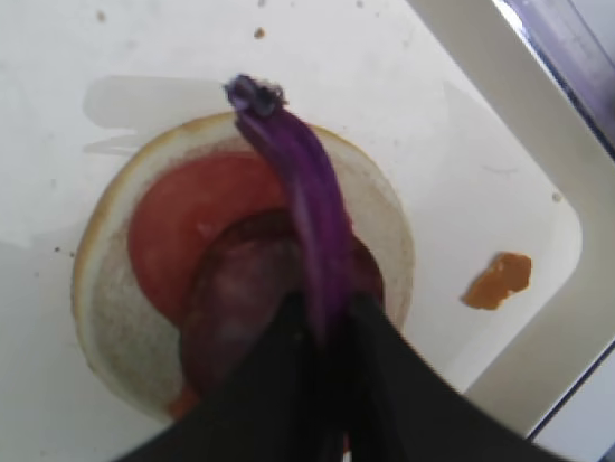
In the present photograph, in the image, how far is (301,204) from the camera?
0.11 m

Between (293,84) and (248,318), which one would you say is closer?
(248,318)

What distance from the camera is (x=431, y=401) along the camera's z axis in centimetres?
7.5

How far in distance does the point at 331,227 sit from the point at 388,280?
0.05 meters

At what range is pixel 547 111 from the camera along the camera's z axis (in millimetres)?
158

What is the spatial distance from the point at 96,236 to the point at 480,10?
11.6 centimetres

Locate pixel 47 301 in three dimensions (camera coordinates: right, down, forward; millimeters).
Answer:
(-70, 19, 153)

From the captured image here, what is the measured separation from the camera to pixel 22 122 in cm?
14.2

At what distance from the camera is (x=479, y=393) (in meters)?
0.19

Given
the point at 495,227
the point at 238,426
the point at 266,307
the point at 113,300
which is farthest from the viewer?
the point at 495,227

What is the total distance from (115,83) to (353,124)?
0.07 meters

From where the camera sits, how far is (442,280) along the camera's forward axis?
0.18 metres

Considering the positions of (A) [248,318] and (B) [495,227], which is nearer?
(A) [248,318]

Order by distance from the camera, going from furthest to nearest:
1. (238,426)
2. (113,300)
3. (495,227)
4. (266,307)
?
(495,227), (113,300), (266,307), (238,426)

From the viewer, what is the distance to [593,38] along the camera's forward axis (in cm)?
17.3

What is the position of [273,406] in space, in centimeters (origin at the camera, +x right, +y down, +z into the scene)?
(-0.5, 2.3, 7.5)

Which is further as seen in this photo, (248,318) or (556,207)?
(556,207)

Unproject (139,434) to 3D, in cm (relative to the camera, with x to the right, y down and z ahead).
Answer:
(-4.9, 6.0, 16.7)

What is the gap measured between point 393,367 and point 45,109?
0.366ft

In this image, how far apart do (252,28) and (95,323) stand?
0.09m

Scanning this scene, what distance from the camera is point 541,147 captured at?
0.17 meters

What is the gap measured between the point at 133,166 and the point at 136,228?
0.02m

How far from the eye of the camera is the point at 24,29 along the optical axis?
13.7 centimetres
